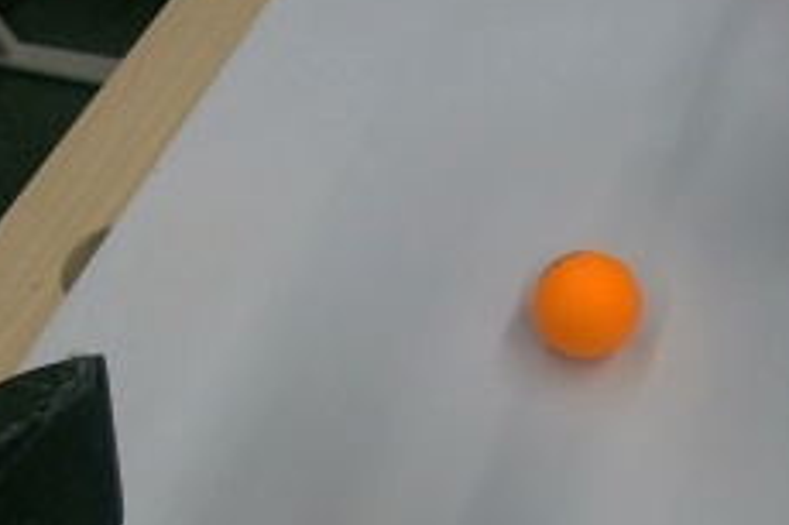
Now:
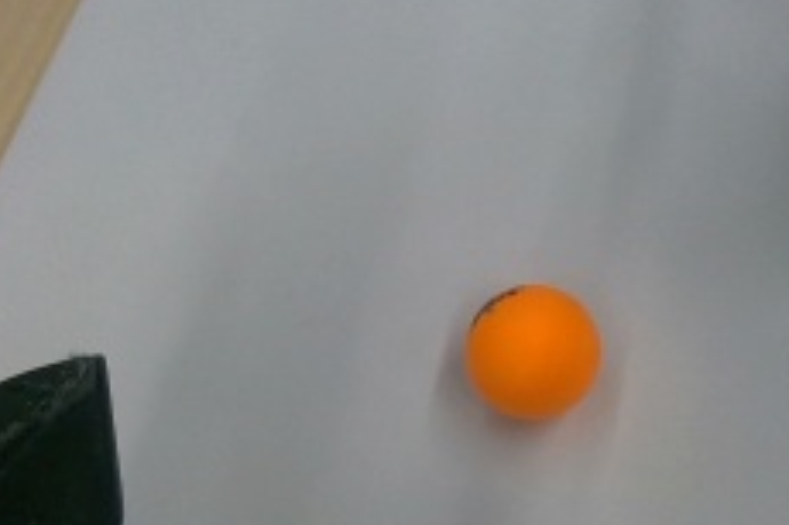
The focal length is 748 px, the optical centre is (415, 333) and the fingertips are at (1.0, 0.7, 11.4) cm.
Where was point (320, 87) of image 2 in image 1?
[434, 105]
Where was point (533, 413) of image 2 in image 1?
[583, 353]
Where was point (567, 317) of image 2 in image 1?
[617, 278]
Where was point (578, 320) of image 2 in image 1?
[625, 282]
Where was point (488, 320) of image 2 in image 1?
[553, 275]
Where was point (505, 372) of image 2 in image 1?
[563, 319]
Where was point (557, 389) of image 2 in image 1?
[604, 336]
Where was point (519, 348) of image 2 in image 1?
[576, 300]
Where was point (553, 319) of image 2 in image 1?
[604, 279]
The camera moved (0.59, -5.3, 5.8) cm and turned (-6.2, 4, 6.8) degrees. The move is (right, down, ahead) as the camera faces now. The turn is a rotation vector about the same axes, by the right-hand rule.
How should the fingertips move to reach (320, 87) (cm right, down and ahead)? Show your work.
Same point in image 1: (434, 105)
Lens distortion: small
Corrected for the turn = (434, 105) rotated by (6.2, -4, -6.8) degrees = (348, 15)
Disparity in y = 15 - 87 = -72 px
Pixels from centre = 15 - 333 = -318 px
Depth = (focal length * move down - pixels from centre * move ahead) / disparity = (748 * (-5.3) - (-318) * 5.8) / (-72) = (-3964.4 - (-1844.4)) / (-72) = -2120 / (-72) = 29.4 cm
Right of the camera = (x - centre x) * depth / focal length = (320 - 415) * 29.4 / 748 = -3.7 cm
Down from the camera = (y - centre y) * depth / focal length = (87 - 333) * 29.4 / 748 = -9.7 cm
Offset = (right, down, depth) - fingertips = (-3.7, -9.7, 29.4) - (1.0, 0.7, 11.4) = (-4.7, -10.4, 18.0) cm
Is that point where the fingertips would close? no
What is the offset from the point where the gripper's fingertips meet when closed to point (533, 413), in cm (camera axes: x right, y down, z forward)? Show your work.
Same point in image 1: (583, 353)
Lens distortion: small
Corrected for the turn = (583, 353) rotated by (6.2, -4, -6.8) degrees = (526, 256)
Disparity in y = 256 - 413 = -157 px
Pixels from centre = 256 - 333 = -77 px
Depth = (focal length * move down - pixels from centre * move ahead) / disparity = (748 * (-5.3) - (-77) * 5.8) / (-157) = (-3964.4 - (-446.6)) / (-157) = -3517.8 / (-157) = 22.4 cm
Right of the camera = (x - centre x) * depth / focal length = (533 - 415) * 22.4 / 748 = 3.5 cm
Down from the camera = (y - centre y) * depth / focal length = (413 - 333) * 22.4 / 748 = 2.4 cm
Offset = (right, down, depth) - fingertips = (3.5, 2.4, 22.4) - (1.0, 0.7, 11.4) = (2.5, 1.7, 11.0) cm
Is that point where the fingertips would close? no
